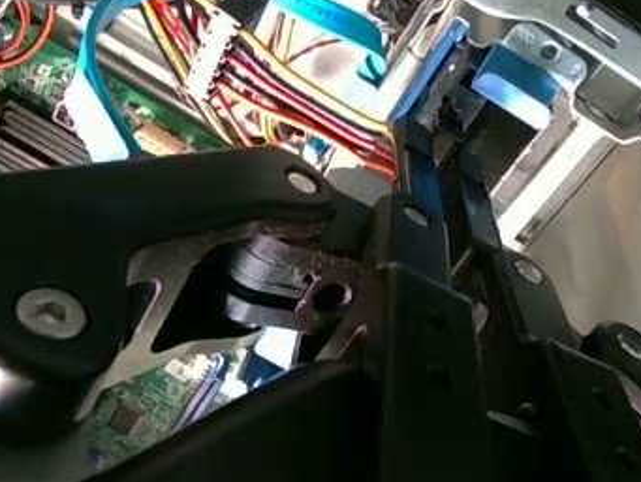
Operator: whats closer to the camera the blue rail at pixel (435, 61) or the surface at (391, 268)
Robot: The surface at (391, 268) is nearer the lens.
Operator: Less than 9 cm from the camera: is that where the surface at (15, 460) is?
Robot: yep
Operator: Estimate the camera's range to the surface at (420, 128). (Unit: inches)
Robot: 6.0 in or so.
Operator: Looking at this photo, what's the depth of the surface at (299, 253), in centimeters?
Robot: About 11.0 cm from the camera.
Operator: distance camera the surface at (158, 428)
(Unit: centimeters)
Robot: 43.1 cm or so.
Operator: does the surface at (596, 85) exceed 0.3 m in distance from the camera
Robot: nope
